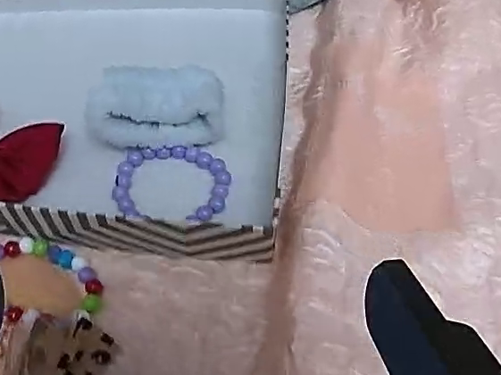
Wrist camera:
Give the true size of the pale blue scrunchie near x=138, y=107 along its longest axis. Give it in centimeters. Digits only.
7.9
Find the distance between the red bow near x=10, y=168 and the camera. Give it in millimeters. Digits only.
321
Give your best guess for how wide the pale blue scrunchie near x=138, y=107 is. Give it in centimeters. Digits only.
4.8
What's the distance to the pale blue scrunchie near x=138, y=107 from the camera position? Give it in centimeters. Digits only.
31.9
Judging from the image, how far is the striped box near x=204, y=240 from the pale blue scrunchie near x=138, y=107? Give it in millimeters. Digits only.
92
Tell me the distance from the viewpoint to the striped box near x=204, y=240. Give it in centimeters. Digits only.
26.6
